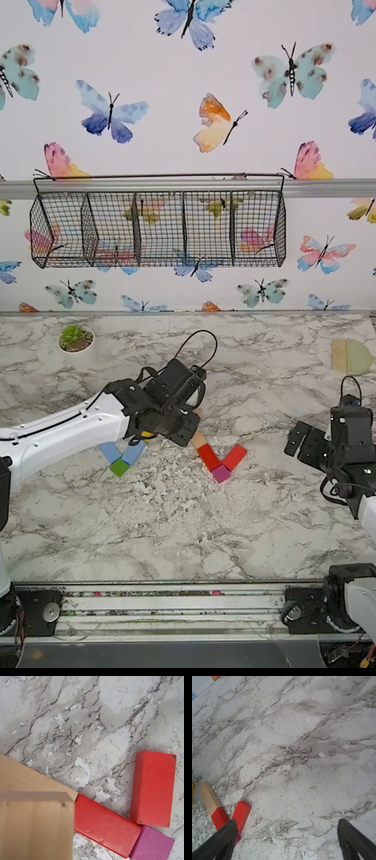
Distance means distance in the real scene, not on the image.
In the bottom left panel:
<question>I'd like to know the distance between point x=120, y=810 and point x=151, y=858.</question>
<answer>4.4 centimetres</answer>
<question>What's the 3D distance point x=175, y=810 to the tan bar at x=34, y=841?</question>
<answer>17.8 centimetres</answer>
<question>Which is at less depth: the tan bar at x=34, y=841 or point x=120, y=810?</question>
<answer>The tan bar at x=34, y=841</answer>
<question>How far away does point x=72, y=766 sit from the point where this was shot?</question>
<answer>19.9 centimetres</answer>
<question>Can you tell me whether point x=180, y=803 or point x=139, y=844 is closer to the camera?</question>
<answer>Point x=139, y=844</answer>
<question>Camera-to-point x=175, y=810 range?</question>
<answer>22.5 centimetres</answer>
